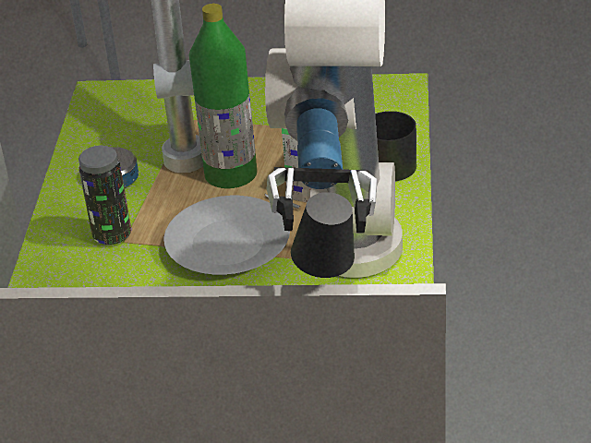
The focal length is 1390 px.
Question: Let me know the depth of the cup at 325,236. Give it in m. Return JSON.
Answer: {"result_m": 1.65}

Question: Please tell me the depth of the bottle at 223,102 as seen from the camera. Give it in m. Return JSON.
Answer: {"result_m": 2.17}

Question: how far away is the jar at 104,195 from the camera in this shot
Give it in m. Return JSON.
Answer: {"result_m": 2.11}

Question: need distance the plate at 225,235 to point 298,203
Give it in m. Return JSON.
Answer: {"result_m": 0.14}

